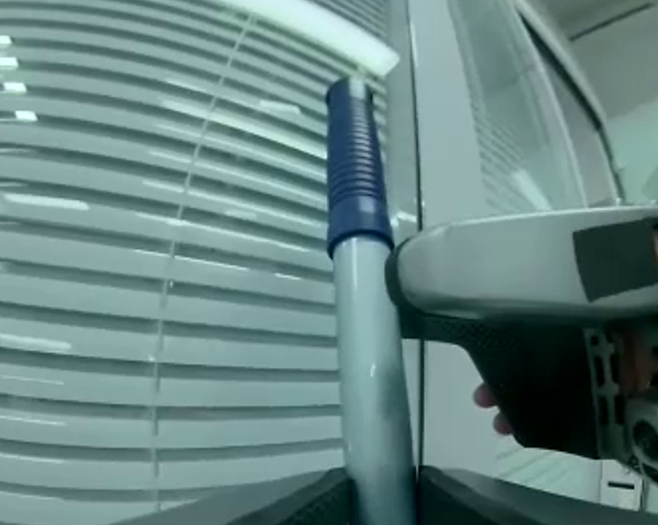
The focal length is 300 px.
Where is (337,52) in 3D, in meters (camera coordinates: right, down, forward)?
(0.004, -0.231, 0.308)

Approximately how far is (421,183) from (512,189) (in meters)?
0.242

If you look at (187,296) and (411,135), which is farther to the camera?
(411,135)

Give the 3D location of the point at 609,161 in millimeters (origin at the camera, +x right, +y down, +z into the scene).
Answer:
(1409, -604, 1160)

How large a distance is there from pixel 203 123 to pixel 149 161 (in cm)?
4.9

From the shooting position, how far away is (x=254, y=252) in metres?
0.202

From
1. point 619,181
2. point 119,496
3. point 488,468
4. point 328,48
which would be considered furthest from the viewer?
point 619,181

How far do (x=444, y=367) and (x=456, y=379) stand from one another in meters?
0.021

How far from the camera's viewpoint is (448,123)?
371 mm

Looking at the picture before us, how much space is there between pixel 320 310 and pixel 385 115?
8.79 inches

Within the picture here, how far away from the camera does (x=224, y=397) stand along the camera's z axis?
16.4cm

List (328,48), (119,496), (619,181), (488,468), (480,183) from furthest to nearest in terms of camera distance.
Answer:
1. (619,181)
2. (480,183)
3. (328,48)
4. (488,468)
5. (119,496)

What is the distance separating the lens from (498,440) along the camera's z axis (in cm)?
25.7

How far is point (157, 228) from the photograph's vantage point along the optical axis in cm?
17.8

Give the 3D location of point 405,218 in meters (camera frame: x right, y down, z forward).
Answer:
(0.069, -0.041, 0.272)

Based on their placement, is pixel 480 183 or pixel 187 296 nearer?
pixel 187 296

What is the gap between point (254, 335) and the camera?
184 millimetres

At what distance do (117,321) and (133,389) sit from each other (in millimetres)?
38

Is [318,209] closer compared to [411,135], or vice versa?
[318,209]

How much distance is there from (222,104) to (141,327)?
0.563 ft

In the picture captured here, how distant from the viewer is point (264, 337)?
0.187 m

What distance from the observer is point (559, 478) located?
0.299m

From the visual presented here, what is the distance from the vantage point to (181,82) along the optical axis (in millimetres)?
213
